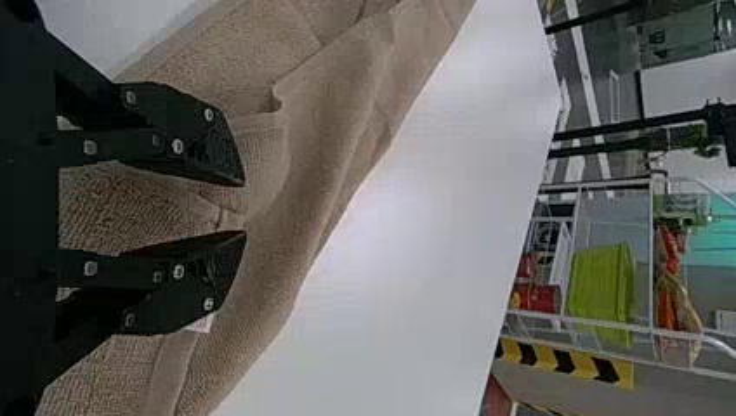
Q1. What depth would a depth sensor at the camera report for the point at <471, 226>, in inches? Reply in plain English.
A1. Seen from the camera, the point at <471, 226> lies at a depth of 20.7 inches.

Q2. In terms of depth, which comes first from the camera: the point at <530, 71> or the point at <401, 299>? Reply in plain English.
A2. In the comparison between the point at <530, 71> and the point at <401, 299>, the closer to the camera is the point at <401, 299>.

Q3. which one closer to camera, the point at <217, 132> or the point at <438, 347>? Reply in plain English.
A3. Between the point at <217, 132> and the point at <438, 347>, the lens is nearest to the point at <217, 132>.

